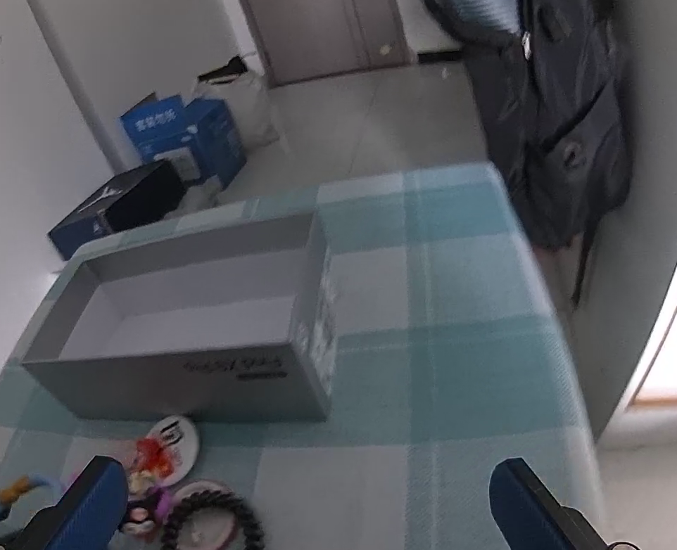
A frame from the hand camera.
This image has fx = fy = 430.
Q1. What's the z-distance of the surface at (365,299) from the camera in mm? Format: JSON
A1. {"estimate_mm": 269}

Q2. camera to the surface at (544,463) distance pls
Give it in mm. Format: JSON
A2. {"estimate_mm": 163}

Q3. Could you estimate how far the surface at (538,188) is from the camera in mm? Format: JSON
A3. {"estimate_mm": 437}

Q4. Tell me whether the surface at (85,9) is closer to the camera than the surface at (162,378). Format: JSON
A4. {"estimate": false}

